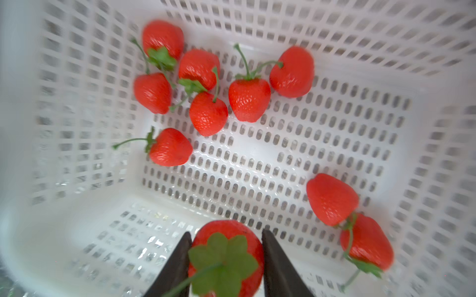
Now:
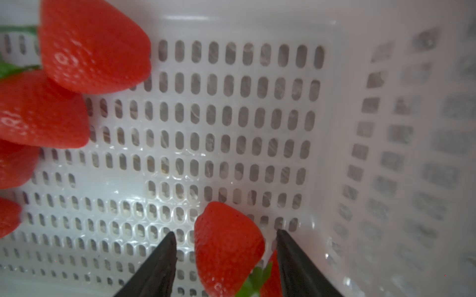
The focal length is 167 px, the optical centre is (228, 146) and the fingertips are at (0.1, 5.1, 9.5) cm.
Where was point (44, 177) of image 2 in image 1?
[213, 135]
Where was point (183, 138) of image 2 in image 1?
[311, 132]
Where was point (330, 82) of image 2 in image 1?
[411, 119]
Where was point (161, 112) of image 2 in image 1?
[302, 114]
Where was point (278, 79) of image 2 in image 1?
[379, 111]
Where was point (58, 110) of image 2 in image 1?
[262, 101]
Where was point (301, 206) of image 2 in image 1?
[375, 190]
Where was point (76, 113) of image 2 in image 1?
[265, 104]
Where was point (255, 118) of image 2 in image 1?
[359, 129]
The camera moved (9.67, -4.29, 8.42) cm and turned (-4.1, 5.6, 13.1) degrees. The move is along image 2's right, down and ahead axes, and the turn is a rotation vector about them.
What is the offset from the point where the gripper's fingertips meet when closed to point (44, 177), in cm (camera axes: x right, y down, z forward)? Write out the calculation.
Match in image 1: (213, 135)
Lens distortion: small
Corrected for the turn = (213, 135) rotated by (4.1, -5.6, -13.1) degrees = (193, 128)
Disparity in x = 193 - 44 = 149 px
Pixels from centre = 193 - 228 = -35 px
Depth = (focal length * move right - pixels from centre * move ahead) / disparity = (167 * 9.67 - (-35) * 8.42) / 149 = (1614.89 - (-294.7)) / 149 = 1909.59 / 149 = 12.8 cm
Right of the camera = (x - centre x) * depth / focal length = (44 - 228) * 12.8 / 167 = -14.1 cm
Down from the camera = (y - centre y) * depth / focal length = (177 - 146) * 12.8 / 167 = 2.4 cm
Offset = (right, down, depth) - fingertips = (-14.1, 2.4, 12.8) - (0.1, 5.1, 9.5) = (-14.2, -2.7, 3.3) cm
Between the fingers? no
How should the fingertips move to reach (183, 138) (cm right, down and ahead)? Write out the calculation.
Match in image 1: (311, 132)
Lens distortion: small
Corrected for the turn = (311, 132) rotated by (4.1, -5.6, -13.1) degrees = (286, 105)
Disparity in x = 286 - 183 = 103 px
Pixels from centre = 286 - 228 = 58 px
Depth = (focal length * move right - pixels from centre * move ahead) / disparity = (167 * 9.67 - 58 * 8.42) / 103 = (1614.89 - 488.36) / 103 = 1126.53 / 103 = 10.9 cm
Right of the camera = (x - centre x) * depth / focal length = (183 - 228) * 10.9 / 167 = -2.9 cm
Down from the camera = (y - centre y) * depth / focal length = (138 - 146) * 10.9 / 167 = -0.5 cm
Offset = (right, down, depth) - fingertips = (-2.9, -0.5, 10.9) - (0.1, 5.1, 9.5) = (-3.0, -5.6, 1.4) cm
Between the fingers? no
